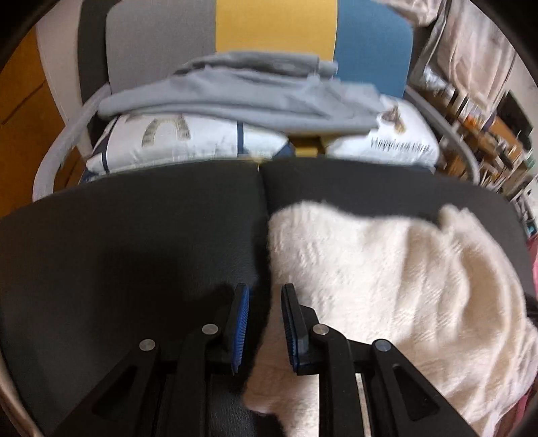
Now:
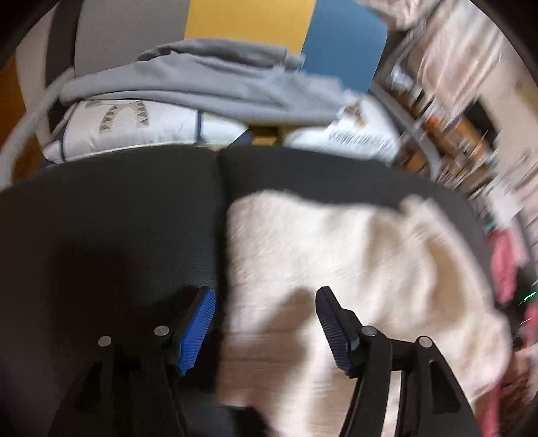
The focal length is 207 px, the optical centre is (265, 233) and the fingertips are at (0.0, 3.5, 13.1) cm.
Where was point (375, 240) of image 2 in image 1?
[412, 252]
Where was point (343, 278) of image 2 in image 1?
[381, 291]
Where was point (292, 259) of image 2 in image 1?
[330, 271]
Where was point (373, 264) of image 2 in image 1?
[411, 277]
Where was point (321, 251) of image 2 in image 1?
[360, 264]
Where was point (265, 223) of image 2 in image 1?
[305, 234]
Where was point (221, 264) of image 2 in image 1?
[263, 275]
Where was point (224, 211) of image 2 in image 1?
[266, 222]
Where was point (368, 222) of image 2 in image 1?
[405, 234]
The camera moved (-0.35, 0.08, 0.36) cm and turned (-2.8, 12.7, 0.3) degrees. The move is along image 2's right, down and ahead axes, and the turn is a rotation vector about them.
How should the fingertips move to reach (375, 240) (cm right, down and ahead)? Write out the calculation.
Same point in image 1: (412, 252)
Lens distortion: too large to triangulate
Depth ~ 16.8 cm
Right of the camera ~ 10.0 cm
Down from the camera ~ 0.6 cm
Offset = (right, down, depth) - fingertips = (10.0, 0.6, 16.8) - (0.0, 3.5, 13.1) = (10.0, -2.9, 3.7) cm
Would closing now pinch that exact spot? no
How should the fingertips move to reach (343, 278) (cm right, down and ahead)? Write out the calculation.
Same point in image 1: (381, 291)
Lens distortion: too large to triangulate
Depth ~ 14.7 cm
Right of the camera ~ 5.9 cm
Down from the camera ~ 3.4 cm
Offset = (right, down, depth) - fingertips = (5.9, 3.4, 14.7) - (0.0, 3.5, 13.1) = (5.9, -0.1, 1.6) cm
Would closing now pinch that exact spot? no
